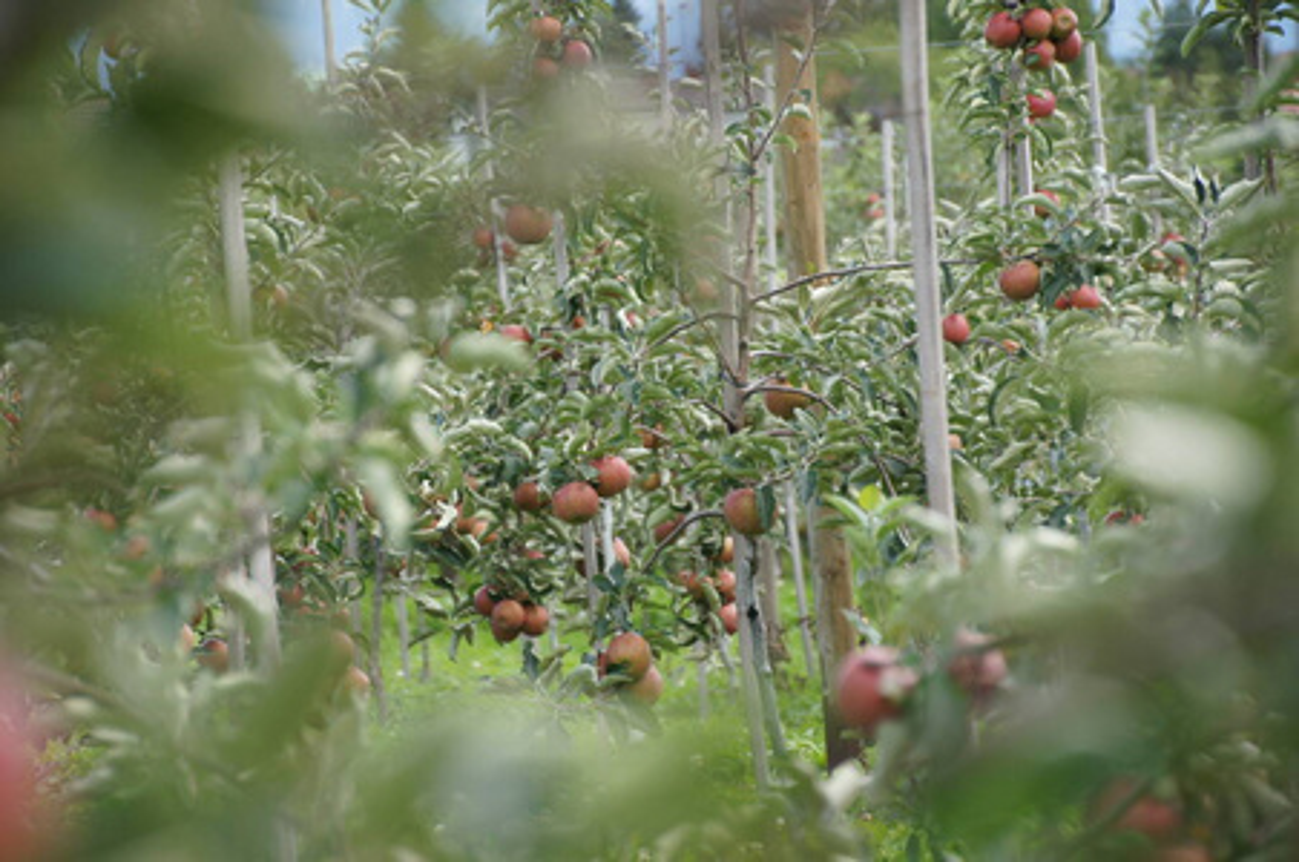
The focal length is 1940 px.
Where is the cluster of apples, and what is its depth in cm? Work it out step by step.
Position in the image: (895, 679)
Edges: (834, 699), (1004, 659)
Size in pixels = √((1004 - 834)² + (699 - 659)²) = 175 px
Physical size ≈ 14.8 cm
Depth = focal length × physical size / size in pixels = 1940 × 14.8 / 175 = 164.1 cm
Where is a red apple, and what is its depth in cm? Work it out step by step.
Position in the image: (872, 688)
Edges: (849, 725), (892, 650)
Size in pixels = √((892 - 849)² + (725 - 650)²) = 86 px
Physical size ≈ 7.4 cm
Depth = focal length × physical size / size in pixels = 1940 × 7.4 / 86 = 166.9 cm
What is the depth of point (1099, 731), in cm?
124.9
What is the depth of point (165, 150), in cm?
121.9
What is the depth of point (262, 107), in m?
1.212
